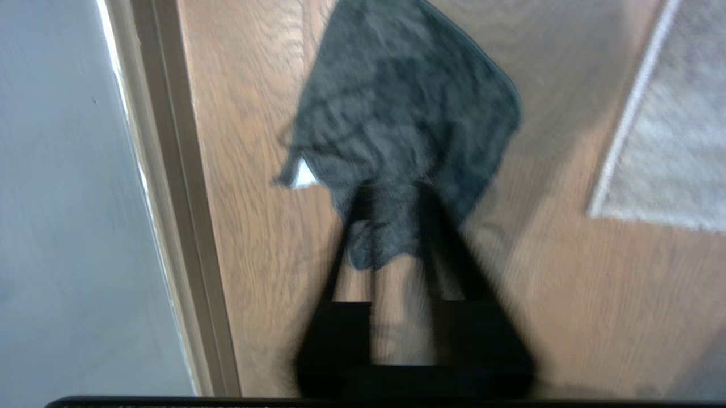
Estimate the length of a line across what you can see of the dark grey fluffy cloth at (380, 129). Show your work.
Real span ≈ 19.9 cm
Edge pixels: (302, 93), (491, 180)
Apparent span = sqrt((491 - 302)^2 + (180 - 93)^2) = 208 px
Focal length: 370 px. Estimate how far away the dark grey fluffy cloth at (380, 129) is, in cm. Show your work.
Distance = focal length * real span / apparent span = 370 * 19.9 / 208 = 35.4 cm
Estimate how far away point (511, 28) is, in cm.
29.9
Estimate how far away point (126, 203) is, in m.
0.32
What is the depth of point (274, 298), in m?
0.49
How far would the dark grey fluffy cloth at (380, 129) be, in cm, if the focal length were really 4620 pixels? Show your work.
Distance = focal length * real span / apparent span = 4620 * 19.9 / 208 = 442.0 cm
